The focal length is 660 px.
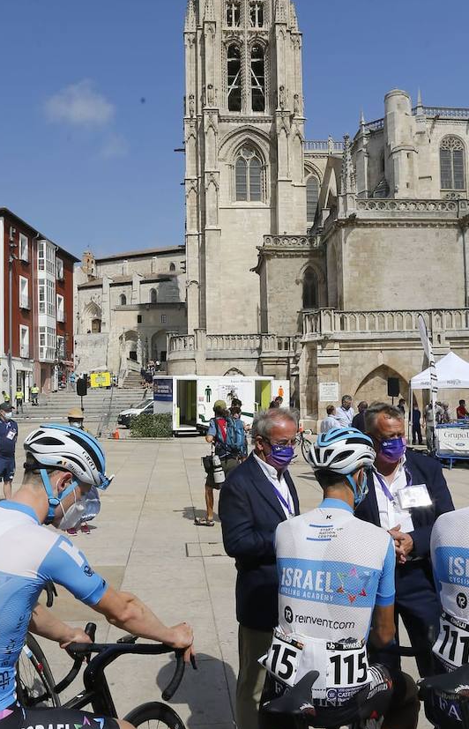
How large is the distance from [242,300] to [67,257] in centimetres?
2683

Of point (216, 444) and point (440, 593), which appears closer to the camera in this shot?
point (440, 593)

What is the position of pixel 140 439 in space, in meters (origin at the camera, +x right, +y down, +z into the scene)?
(-3.59, 2.90, 25.51)

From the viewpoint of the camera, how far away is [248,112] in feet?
157

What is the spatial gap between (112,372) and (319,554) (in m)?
74.1

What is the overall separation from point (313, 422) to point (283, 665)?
24.8m

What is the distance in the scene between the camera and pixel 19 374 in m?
52.0

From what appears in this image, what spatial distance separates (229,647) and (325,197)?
152ft

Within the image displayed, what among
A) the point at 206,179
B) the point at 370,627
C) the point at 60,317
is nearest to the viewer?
the point at 370,627

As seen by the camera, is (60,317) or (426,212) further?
(60,317)

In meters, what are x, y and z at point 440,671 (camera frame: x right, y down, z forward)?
(0.82, 1.23, 2.59)

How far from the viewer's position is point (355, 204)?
32.4m

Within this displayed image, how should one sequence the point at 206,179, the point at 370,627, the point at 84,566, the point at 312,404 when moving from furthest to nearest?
the point at 206,179
the point at 312,404
the point at 370,627
the point at 84,566

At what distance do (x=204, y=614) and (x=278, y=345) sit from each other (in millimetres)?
29826

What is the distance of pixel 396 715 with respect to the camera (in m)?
2.89

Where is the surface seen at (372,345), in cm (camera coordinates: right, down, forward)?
(572, -78, 2734)

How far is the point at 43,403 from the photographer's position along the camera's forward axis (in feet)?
135

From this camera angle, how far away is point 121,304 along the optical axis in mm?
80047

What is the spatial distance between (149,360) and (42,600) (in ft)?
228

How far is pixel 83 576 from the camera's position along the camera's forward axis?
212 cm

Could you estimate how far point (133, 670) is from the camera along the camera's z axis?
4809 mm

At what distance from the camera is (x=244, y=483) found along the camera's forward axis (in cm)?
347

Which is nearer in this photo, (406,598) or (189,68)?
(406,598)
